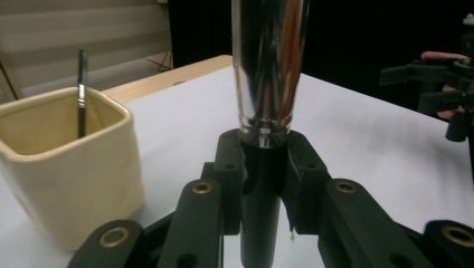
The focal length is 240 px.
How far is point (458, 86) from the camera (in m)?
0.300
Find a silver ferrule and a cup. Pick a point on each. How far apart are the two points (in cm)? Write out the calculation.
Silver ferrule: at (268, 20), depth: about 6.1 cm
Cup: at (72, 175), depth: about 16.1 cm
Difference in the image plane: about 13.1 cm
Depth difference = 16.1 - 6.1 = 10.0 cm
Total distance = sqrt(difference in the image plane^2 + depth difference^2) = sqrt(13.1^2 + 10.0^2) = 16.5 cm
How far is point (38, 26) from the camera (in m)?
1.152
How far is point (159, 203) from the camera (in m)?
0.256
